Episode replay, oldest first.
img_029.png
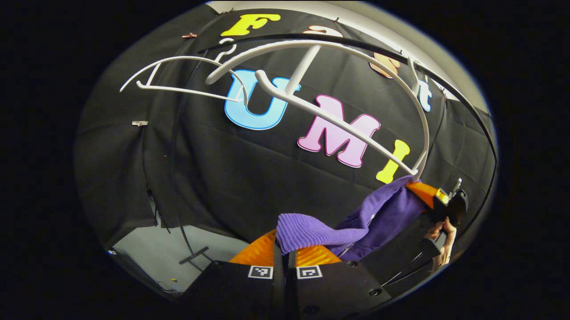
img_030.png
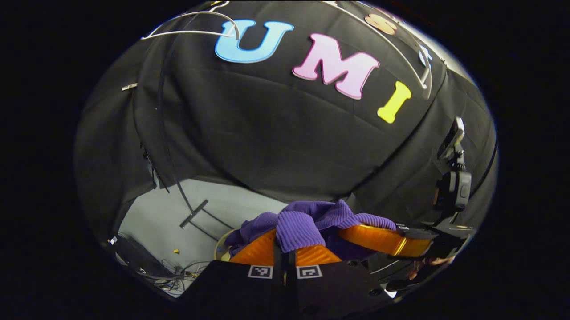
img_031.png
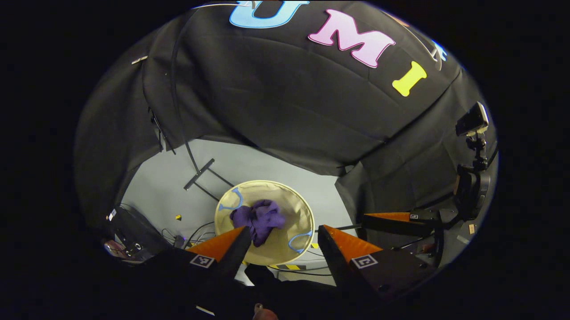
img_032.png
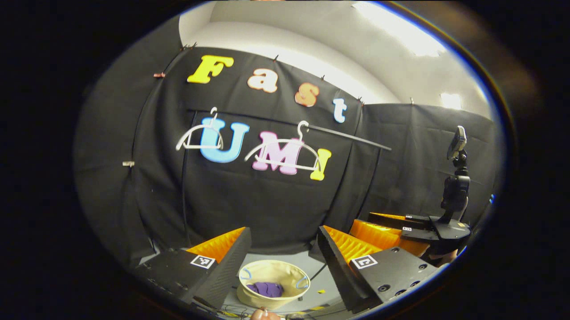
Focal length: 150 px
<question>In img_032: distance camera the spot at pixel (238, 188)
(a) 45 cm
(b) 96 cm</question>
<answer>b</answer>
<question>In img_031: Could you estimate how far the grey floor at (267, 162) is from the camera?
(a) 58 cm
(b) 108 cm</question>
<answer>b</answer>
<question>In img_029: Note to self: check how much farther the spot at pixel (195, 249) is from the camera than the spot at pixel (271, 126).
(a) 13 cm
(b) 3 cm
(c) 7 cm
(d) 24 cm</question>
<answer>a</answer>
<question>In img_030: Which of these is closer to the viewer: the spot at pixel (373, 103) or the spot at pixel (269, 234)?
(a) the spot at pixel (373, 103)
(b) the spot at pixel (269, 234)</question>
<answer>b</answer>
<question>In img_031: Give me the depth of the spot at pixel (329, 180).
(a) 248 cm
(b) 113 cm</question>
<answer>b</answer>
